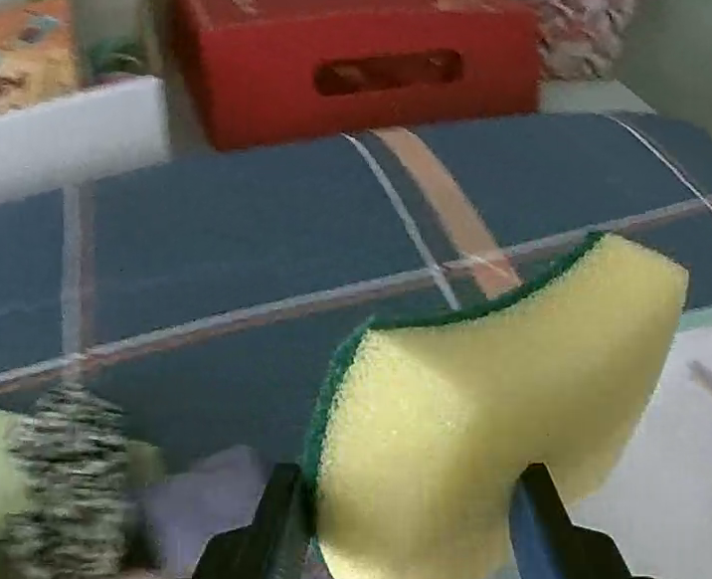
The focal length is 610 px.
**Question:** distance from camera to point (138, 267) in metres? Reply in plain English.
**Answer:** Point (138, 267) has a depth from the camera of 0.329 m.

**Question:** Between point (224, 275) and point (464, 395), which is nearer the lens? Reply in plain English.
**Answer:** Of point (464, 395) and point (224, 275), the one in front from the camera's view is point (464, 395).

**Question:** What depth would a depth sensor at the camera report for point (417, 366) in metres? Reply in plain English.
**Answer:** From the viewpoint of this photo, point (417, 366) is 0.098 m away.

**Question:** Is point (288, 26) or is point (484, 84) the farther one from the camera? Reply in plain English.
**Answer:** Of the two, point (288, 26) and point (484, 84), the farther is point (484, 84).

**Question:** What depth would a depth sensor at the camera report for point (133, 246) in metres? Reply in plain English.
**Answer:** The range from the camera to point (133, 246) is 0.340 m.

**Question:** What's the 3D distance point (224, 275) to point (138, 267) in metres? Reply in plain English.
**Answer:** The estimated distance from point (138, 267) to point (224, 275) is 0.051 m.

